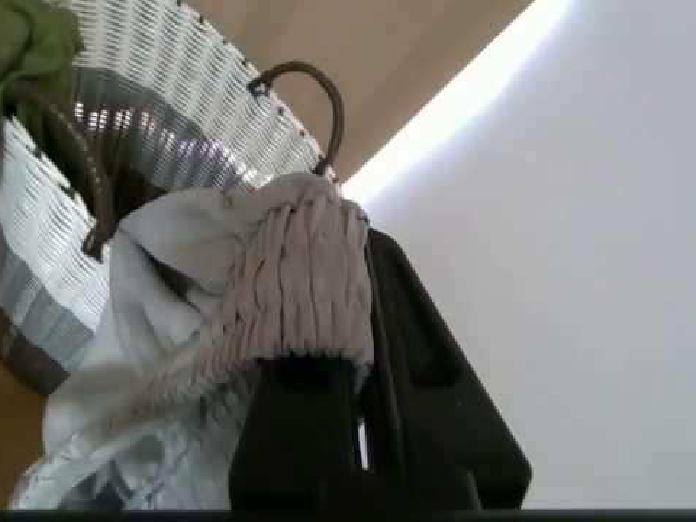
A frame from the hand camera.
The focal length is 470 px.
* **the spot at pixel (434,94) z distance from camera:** 87.0 centimetres
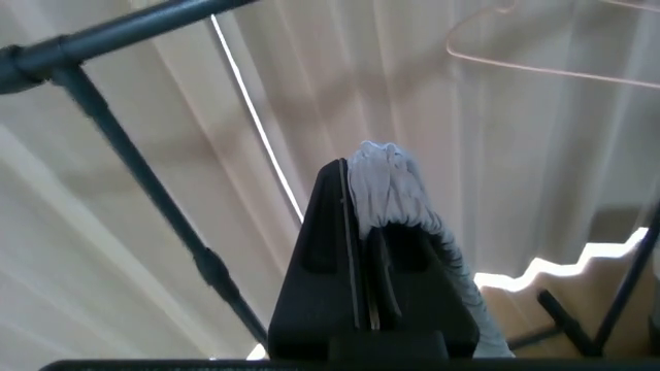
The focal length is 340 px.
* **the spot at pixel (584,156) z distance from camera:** 84.7 centimetres
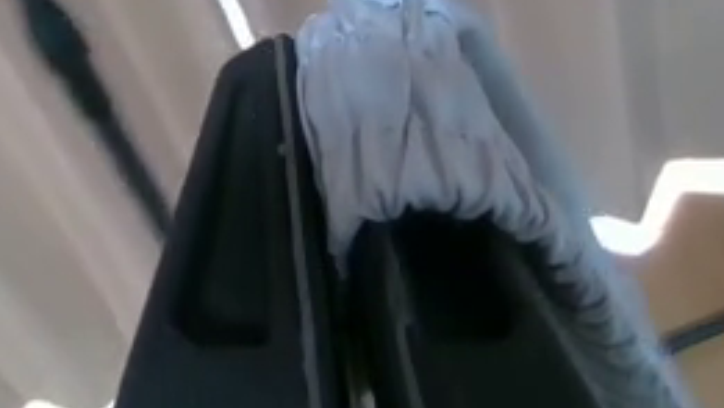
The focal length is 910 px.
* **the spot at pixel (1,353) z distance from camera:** 118.8 centimetres
